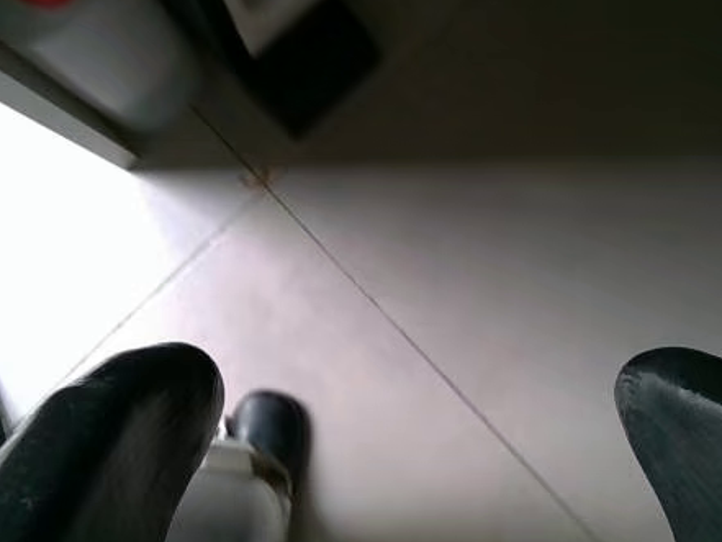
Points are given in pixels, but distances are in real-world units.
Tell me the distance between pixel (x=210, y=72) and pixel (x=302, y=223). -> 16.2 cm
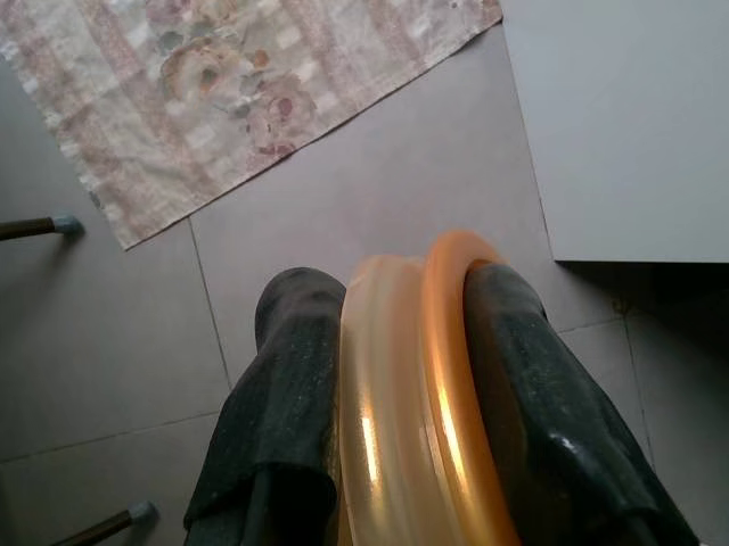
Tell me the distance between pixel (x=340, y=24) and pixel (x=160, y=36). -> 24.9 cm
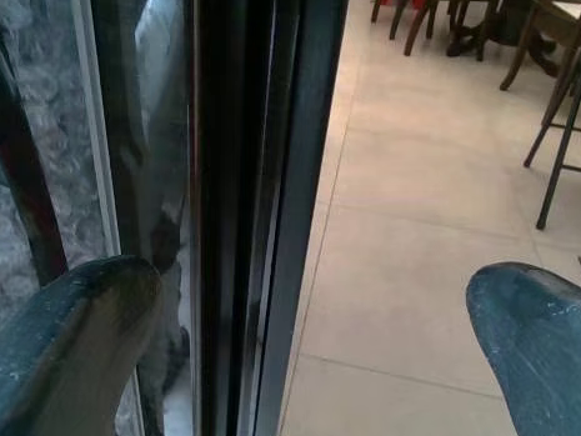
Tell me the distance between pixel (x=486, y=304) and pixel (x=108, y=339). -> 6.8 cm
